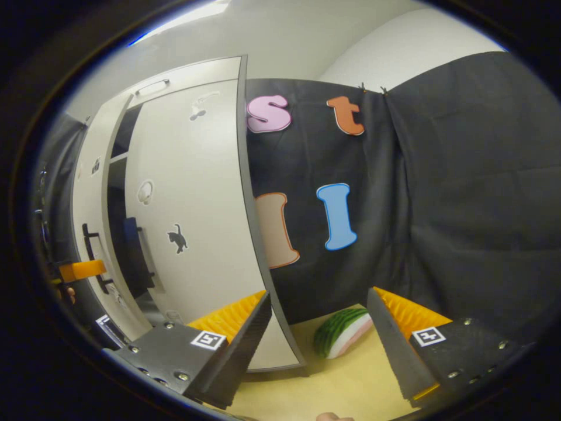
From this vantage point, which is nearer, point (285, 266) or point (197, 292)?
point (197, 292)

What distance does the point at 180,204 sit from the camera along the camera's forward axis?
0.307 m

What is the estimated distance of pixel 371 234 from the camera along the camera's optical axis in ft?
2.657

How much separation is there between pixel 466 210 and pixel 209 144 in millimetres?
902

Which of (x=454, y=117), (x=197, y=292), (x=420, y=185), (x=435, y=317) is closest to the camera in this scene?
(x=435, y=317)

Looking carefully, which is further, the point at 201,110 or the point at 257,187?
the point at 257,187

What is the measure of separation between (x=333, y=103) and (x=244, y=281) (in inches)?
36.58

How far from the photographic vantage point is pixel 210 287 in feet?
1.025

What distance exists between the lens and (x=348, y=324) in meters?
0.522

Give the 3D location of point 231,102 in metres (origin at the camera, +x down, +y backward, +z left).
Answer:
(-0.263, -0.334, 0.119)

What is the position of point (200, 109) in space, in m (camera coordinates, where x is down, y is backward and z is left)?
(-0.241, -0.319, 0.183)

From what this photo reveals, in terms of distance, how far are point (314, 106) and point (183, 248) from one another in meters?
0.849

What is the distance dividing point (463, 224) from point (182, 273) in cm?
95.3

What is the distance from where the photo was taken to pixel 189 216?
1.018 ft

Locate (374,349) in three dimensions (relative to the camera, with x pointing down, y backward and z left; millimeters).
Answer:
(601, -450, -316)

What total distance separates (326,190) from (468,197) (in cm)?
63.0

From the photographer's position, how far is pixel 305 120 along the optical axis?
757 mm

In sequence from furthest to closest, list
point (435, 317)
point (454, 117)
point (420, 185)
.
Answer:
point (420, 185), point (454, 117), point (435, 317)

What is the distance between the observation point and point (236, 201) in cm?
33.1

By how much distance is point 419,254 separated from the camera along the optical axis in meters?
0.743

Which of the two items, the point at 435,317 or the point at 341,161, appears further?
the point at 341,161

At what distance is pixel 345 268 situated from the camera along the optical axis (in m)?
0.813

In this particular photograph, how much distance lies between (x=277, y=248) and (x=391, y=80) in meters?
1.429
